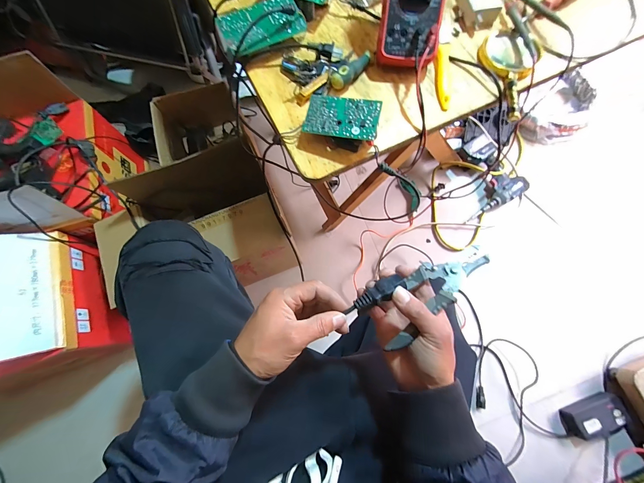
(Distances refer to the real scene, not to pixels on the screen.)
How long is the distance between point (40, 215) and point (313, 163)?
0.67m

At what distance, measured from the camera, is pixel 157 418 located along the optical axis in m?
0.25

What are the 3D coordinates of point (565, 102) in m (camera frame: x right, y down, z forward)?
(0.896, -0.512, 1.003)

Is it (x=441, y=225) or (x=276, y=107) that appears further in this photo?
(x=441, y=225)

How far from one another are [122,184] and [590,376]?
1297 mm

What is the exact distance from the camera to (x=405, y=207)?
946 millimetres

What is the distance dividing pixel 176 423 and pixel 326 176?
1.050 ft

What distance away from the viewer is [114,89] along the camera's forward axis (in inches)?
42.82

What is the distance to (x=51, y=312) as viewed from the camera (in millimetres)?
591

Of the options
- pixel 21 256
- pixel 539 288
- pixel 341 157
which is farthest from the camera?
pixel 539 288

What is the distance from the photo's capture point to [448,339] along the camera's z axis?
29.1 cm

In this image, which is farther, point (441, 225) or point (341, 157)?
point (441, 225)

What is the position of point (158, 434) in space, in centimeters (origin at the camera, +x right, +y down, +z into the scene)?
(-14.8, 17.4, 24.6)

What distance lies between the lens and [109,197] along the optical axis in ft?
2.43

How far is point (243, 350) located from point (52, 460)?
1.00 metres

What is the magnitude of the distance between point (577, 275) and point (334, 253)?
0.93m

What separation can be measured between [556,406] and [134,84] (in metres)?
1.84

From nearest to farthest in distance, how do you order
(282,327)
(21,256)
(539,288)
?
(282,327) < (21,256) < (539,288)

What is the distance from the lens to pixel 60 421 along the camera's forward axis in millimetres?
816

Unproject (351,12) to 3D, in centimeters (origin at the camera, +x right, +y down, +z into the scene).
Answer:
(5.0, -38.5, 45.9)

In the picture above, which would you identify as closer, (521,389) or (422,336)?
(422,336)

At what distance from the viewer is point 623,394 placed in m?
0.72

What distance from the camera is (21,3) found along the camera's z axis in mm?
841
